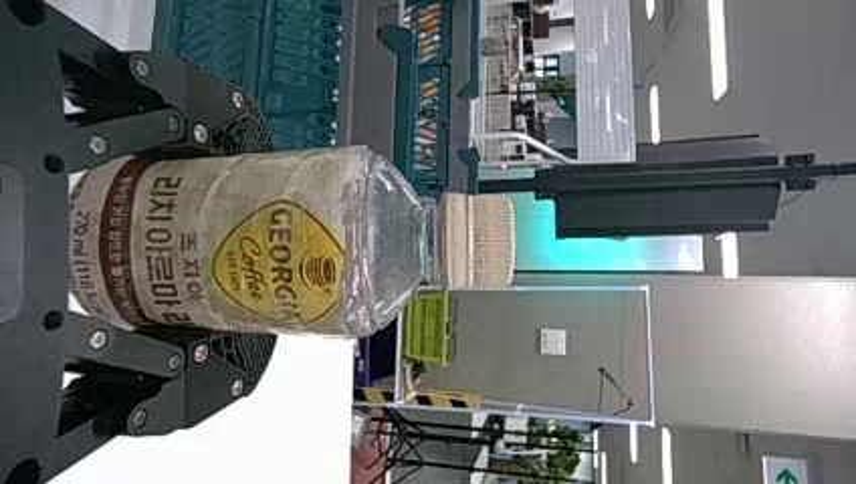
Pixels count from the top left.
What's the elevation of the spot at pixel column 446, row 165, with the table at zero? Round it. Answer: 19 centimeters.
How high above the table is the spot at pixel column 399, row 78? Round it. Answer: 22 centimeters.
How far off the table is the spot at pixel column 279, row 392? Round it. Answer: 0 centimeters.
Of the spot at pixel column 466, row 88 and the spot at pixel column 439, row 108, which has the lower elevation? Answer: The spot at pixel column 439, row 108.
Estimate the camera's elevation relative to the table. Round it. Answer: 34 centimeters.
